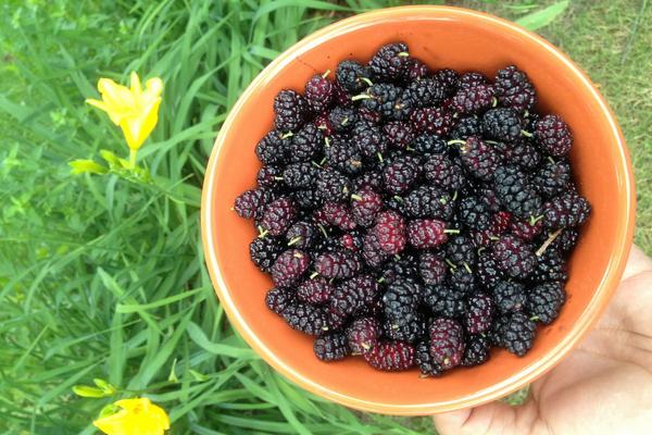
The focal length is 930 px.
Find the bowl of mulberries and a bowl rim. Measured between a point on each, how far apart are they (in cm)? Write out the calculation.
Bowl of mulberries: pixel (417, 209), depth: about 34.7 cm
Bowl rim: pixel (511, 381), depth: about 32.9 cm
Gap in the image plane: about 6.9 cm
Depth gap = 34.7 - 32.9 = 1.8 cm
Total distance = sqrt(gap in the image plane^2 + depth gap^2) = sqrt(6.9^2 + 1.8^2) = 7.1 cm
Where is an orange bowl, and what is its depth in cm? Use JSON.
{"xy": [439, 52], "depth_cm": 36.7}
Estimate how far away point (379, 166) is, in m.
0.358
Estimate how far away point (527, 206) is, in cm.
33.7
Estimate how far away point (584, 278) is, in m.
0.337
